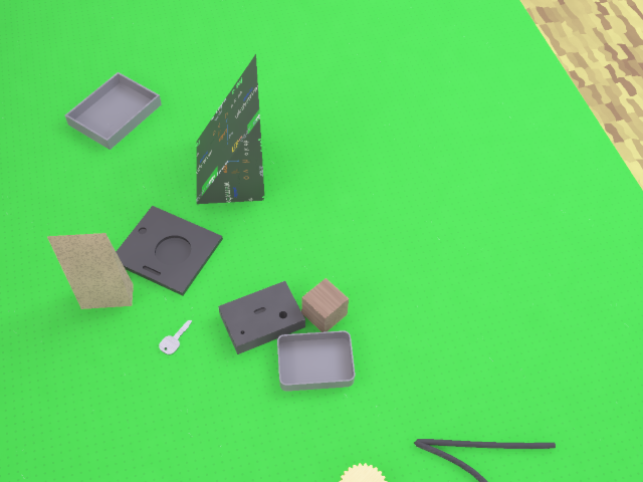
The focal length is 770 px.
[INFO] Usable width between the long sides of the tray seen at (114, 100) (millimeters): 77
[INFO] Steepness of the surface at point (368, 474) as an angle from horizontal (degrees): 0
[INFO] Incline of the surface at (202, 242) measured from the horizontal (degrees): 0
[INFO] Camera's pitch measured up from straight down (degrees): 34
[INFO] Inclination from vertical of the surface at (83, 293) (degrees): 0
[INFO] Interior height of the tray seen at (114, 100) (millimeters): 17
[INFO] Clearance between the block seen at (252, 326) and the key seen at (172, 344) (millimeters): 35
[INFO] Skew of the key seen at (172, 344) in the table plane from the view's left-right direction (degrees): 56
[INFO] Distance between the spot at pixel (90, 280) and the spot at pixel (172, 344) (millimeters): 122
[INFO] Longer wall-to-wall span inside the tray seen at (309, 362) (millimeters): 85
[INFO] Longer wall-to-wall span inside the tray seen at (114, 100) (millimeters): 105
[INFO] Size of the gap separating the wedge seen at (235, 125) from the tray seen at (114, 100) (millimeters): 89
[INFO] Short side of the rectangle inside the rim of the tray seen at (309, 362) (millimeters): 62
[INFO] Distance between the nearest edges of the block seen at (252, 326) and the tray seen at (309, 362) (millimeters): 6
